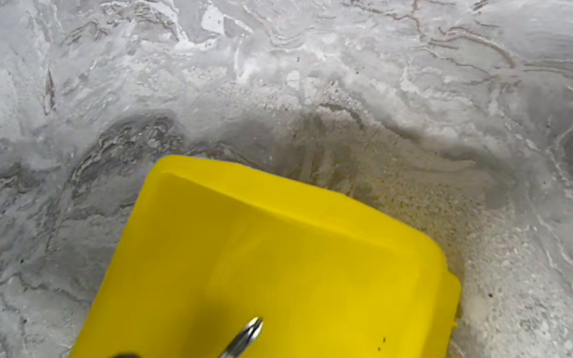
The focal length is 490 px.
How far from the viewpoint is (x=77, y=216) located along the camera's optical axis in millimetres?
447

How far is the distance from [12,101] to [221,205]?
0.31 meters

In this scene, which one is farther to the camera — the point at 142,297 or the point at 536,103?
the point at 142,297

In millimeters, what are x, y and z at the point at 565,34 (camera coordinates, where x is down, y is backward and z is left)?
(-80, -260, -166)

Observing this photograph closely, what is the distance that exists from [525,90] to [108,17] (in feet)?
1.32

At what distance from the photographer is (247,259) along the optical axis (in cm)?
34.1

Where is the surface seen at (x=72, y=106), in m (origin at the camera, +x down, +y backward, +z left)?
(-0.066, -0.495, 0.184)

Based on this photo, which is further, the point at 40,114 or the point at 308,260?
the point at 40,114

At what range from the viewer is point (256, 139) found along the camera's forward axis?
0.37m

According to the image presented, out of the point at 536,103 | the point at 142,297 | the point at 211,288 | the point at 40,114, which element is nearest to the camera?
the point at 536,103

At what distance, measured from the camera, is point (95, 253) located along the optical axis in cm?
42.4

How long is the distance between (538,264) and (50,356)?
0.34 metres

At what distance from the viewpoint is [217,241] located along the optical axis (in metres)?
0.35

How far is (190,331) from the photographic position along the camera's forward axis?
0.35 metres

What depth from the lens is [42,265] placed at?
451mm

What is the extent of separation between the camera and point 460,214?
27.2 centimetres

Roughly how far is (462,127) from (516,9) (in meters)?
0.08

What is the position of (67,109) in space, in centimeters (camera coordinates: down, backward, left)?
(-6.4, -49.7, 19.0)

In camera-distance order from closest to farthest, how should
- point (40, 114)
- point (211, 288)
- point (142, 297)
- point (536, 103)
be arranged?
point (536, 103) < point (142, 297) < point (211, 288) < point (40, 114)

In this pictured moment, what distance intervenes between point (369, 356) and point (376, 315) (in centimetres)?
2.0

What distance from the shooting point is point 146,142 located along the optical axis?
429 millimetres

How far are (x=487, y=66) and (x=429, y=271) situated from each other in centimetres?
14.4
